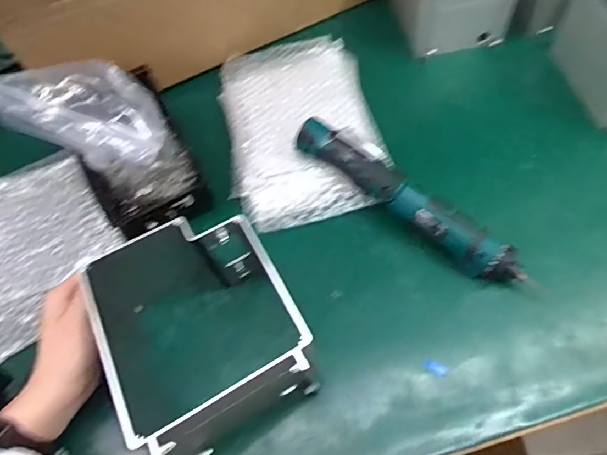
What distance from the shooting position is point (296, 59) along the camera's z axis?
550 mm

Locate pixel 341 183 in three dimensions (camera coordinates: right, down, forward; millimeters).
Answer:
(43, -49, 463)

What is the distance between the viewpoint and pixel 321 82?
52.6cm

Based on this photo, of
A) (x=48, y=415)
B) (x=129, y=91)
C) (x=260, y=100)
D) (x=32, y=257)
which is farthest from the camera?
(x=260, y=100)

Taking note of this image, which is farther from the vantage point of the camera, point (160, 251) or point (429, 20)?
point (429, 20)

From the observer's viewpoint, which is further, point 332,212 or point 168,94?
point 168,94

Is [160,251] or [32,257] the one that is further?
[32,257]

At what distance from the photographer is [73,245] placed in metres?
0.472

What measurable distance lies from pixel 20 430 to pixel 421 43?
22.78 inches

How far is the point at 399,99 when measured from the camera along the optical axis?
1.742 ft

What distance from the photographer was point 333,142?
0.440 m

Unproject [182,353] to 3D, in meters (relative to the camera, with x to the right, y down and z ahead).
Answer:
(-0.112, 0.117, 0.421)

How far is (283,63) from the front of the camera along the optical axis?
21.68 inches

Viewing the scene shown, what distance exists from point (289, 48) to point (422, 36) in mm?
176

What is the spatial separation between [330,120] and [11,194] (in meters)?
0.366

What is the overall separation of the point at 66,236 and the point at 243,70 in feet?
0.930

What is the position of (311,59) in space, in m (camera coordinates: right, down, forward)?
(0.012, -0.217, 0.547)

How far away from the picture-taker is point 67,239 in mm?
477

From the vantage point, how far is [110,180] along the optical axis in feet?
1.442

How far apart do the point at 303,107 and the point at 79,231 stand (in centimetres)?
27.9

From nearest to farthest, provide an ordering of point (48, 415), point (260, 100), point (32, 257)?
point (48, 415) < point (32, 257) < point (260, 100)

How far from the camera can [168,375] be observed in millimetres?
416

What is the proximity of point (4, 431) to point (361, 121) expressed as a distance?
42.8cm
